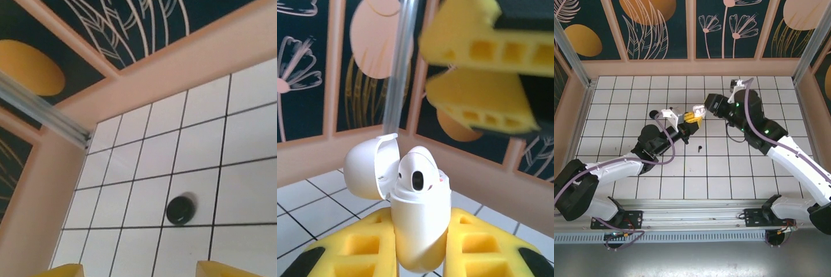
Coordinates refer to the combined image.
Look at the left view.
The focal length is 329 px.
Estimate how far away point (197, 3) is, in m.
0.518
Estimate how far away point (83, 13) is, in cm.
58.5
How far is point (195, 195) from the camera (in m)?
0.540
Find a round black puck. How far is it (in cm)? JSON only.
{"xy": [182, 209], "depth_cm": 52.5}
